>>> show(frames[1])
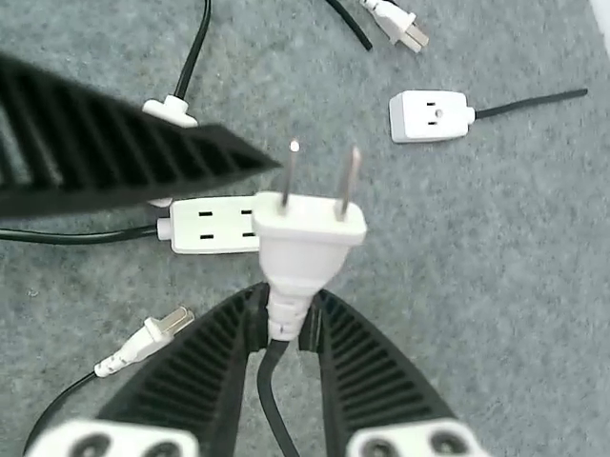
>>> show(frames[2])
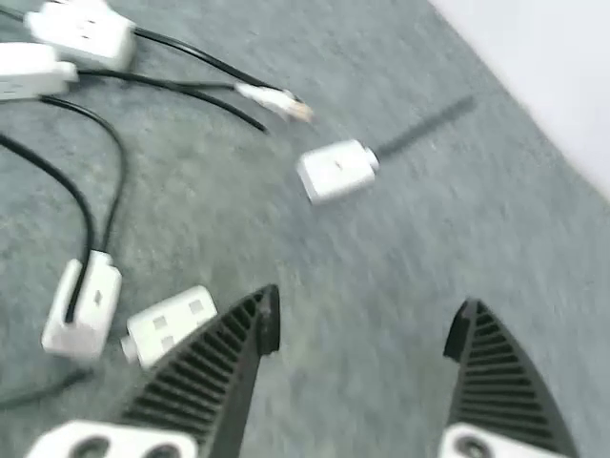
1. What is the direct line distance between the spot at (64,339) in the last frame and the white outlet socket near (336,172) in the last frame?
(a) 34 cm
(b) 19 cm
(b) 19 cm
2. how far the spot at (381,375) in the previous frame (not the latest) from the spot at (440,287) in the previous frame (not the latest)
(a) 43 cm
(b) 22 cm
(b) 22 cm
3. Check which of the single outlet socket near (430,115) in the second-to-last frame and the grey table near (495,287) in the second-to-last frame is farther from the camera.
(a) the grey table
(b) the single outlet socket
(a) the grey table
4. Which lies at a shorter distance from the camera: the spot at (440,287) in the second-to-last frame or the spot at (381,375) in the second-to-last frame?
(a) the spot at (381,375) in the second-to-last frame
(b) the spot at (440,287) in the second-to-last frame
(a) the spot at (381,375) in the second-to-last frame
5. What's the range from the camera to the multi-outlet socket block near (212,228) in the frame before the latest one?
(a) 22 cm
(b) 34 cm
(a) 22 cm
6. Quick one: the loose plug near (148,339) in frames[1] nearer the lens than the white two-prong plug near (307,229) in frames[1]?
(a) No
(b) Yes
(a) No
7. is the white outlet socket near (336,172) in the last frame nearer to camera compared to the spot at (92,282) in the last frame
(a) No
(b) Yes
(a) No
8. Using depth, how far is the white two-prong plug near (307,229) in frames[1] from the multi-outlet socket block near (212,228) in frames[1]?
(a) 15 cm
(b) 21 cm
(a) 15 cm
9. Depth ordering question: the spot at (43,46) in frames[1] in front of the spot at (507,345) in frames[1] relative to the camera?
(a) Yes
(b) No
(a) Yes
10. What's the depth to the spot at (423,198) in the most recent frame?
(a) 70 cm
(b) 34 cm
(b) 34 cm
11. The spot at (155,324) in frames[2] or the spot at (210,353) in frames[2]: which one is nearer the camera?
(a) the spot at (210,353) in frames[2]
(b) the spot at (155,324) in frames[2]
(a) the spot at (210,353) in frames[2]
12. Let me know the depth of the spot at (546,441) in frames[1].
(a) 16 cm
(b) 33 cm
(b) 33 cm
